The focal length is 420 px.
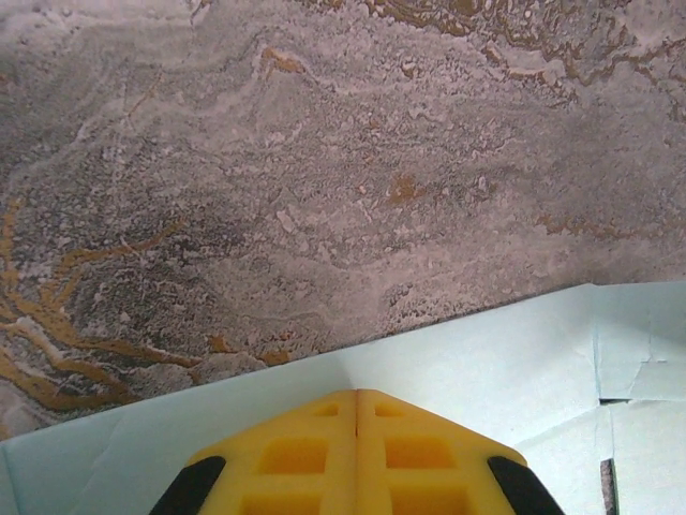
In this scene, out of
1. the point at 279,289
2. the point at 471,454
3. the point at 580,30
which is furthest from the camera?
the point at 580,30

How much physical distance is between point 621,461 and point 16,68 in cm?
18.5

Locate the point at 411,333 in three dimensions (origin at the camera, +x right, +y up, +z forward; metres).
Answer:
(0.015, -0.018, 0.102)

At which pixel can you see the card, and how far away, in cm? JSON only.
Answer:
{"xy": [472, 365], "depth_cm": 11.0}

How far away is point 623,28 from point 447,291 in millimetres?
103

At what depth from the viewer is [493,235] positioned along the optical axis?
112 millimetres

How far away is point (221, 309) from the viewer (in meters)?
0.085

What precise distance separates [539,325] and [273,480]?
0.294 ft

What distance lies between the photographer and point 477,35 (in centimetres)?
10.8

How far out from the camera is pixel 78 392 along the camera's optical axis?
2.98 inches

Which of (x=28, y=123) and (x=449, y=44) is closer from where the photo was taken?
(x=28, y=123)

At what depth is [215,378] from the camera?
0.085 metres

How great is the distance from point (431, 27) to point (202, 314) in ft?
0.283

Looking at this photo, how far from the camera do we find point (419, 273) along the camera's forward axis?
0.103m

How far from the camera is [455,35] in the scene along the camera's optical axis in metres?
0.105

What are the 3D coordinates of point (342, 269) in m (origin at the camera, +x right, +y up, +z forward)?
(-0.001, -0.003, 0.095)

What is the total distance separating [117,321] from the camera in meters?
0.078

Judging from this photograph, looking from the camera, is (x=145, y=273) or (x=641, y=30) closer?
(x=145, y=273)
